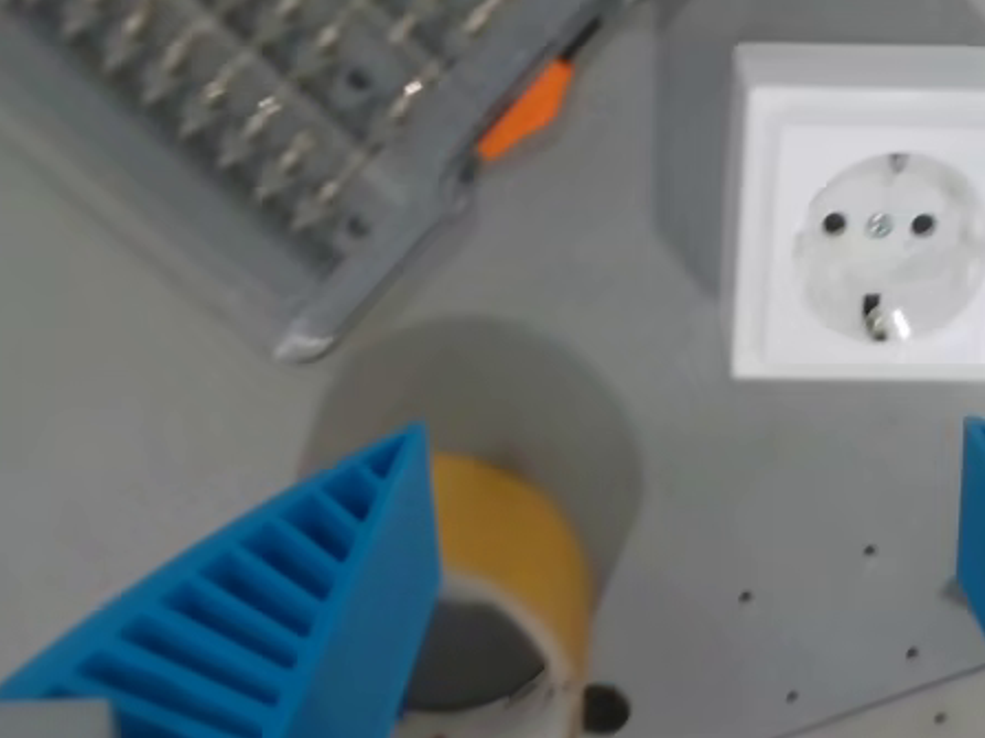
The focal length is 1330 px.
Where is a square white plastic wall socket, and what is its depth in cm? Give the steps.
Location: (889, 164)
Edges: (886, 378), (892, 48)
Span in pixels = √((892 - 886)² + (378 - 48)²) = 330 px
Actual span ≈ 7.2 cm
Distance = focal length × actual span / span in pixels = 1330 × 7.2 / 330 = 29.0 cm
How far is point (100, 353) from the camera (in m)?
0.326
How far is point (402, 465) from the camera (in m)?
0.137
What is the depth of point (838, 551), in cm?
36.1
